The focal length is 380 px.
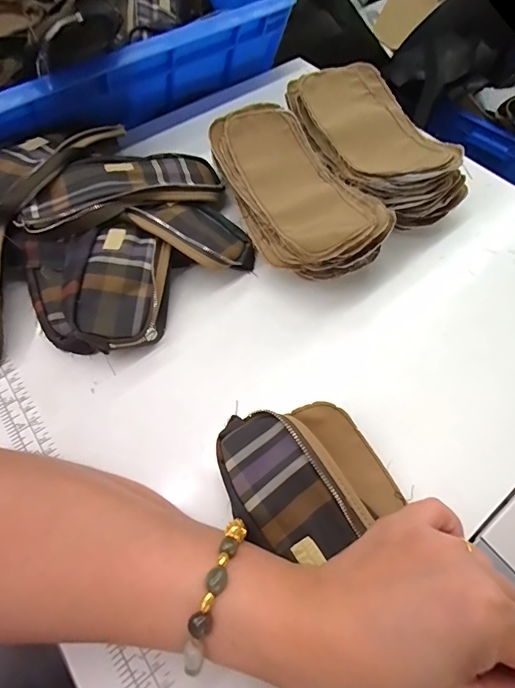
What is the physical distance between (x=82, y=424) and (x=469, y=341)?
312mm

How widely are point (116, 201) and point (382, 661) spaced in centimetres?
35.5

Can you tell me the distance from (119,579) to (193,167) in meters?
0.35

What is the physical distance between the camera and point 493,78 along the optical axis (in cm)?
94.5

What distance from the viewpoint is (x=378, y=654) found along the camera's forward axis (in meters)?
0.16

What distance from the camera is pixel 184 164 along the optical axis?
37.5 cm

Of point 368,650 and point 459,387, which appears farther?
point 459,387

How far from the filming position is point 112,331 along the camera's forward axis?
0.940 feet

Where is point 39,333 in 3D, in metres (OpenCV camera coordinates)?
(-0.180, -0.008, 0.317)

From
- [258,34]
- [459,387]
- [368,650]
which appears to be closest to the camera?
[368,650]

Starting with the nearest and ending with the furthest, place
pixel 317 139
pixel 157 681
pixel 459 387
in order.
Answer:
pixel 157 681, pixel 459 387, pixel 317 139

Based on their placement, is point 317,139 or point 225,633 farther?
point 317,139

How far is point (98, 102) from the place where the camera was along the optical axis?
421 millimetres

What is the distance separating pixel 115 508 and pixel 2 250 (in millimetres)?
254

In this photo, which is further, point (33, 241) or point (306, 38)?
point (306, 38)

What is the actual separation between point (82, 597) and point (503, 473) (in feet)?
0.87

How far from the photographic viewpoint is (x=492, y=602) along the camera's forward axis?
15.2cm

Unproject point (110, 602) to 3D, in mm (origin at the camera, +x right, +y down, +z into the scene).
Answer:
(-68, 119, 173)

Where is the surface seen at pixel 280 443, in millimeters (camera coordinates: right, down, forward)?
(15, 65, 245)

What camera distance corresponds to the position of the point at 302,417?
0.27 metres

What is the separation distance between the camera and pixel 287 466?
0.778ft

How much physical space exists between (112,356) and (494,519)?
0.962 feet

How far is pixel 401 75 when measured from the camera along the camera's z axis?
112.2 centimetres
